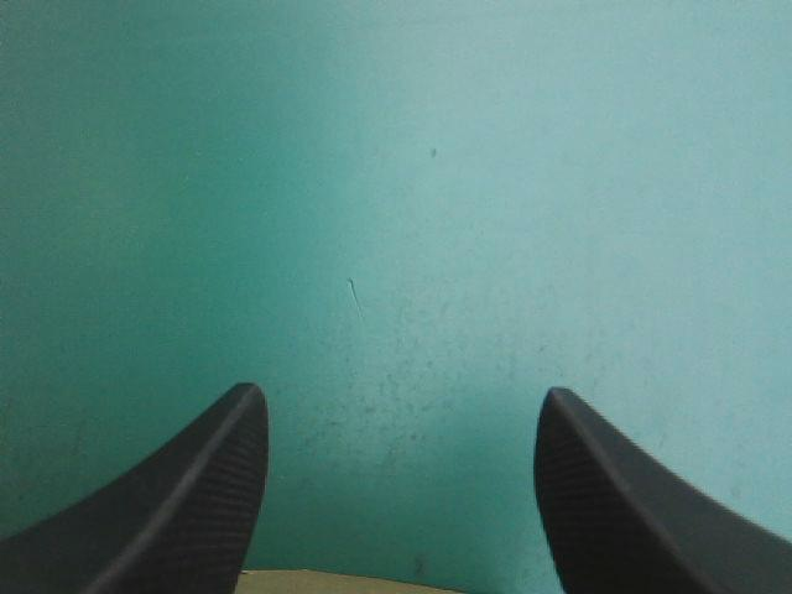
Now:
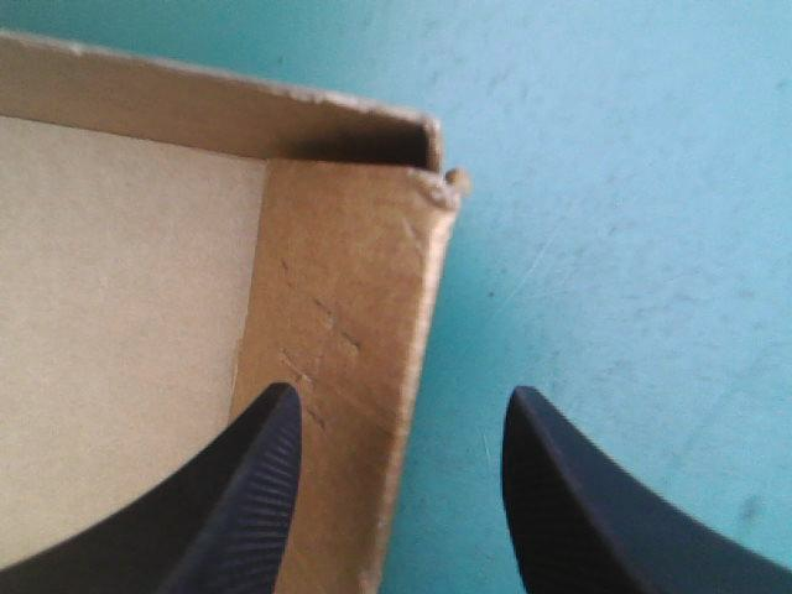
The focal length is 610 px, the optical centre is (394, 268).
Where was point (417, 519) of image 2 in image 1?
out of view
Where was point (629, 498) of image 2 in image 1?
on the gripper
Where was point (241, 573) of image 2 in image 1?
on the gripper
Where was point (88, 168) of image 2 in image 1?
out of view
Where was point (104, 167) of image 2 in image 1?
out of view
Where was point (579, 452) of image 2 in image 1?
on the gripper
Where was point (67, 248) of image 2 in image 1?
out of view
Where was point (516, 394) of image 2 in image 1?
on the gripper
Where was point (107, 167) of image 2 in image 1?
out of view
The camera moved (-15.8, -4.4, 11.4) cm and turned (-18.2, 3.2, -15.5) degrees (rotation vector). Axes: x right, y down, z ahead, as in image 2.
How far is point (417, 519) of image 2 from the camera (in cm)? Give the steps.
Match in image 1: out of view, so can't triangulate
Depth by eye ≈ 22.7 cm
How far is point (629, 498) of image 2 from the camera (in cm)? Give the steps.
Match in image 1: it moves with the camera, so can't triangulate
Depth by eye ≈ 8.1 cm
